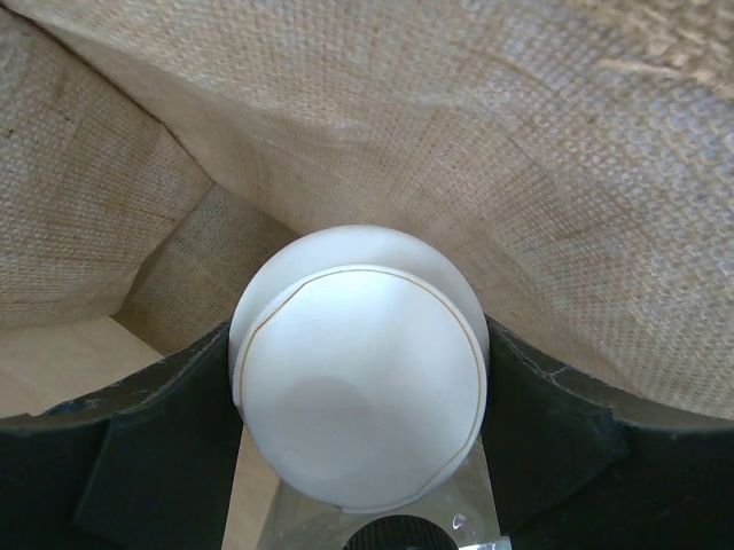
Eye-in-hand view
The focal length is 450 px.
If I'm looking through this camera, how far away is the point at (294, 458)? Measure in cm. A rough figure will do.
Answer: 9
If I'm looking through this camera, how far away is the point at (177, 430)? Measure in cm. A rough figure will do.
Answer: 9
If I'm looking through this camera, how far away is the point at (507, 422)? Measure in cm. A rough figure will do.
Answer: 11
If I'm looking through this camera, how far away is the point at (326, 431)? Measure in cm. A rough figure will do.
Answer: 9
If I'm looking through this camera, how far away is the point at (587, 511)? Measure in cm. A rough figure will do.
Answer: 7
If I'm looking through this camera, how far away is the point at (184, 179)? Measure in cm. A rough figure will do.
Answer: 30
